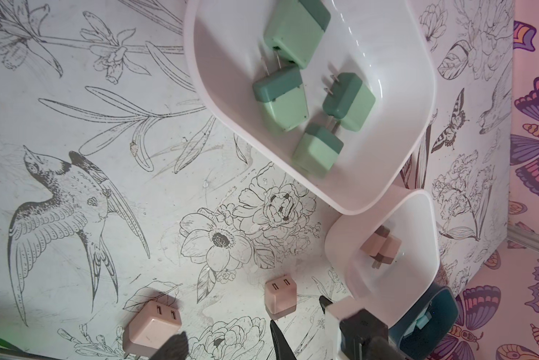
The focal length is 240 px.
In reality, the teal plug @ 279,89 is 4 cm wide.
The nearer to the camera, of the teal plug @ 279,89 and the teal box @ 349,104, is the teal plug.
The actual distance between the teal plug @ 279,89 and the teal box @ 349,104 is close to 8 cm.
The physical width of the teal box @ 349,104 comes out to 5 cm.
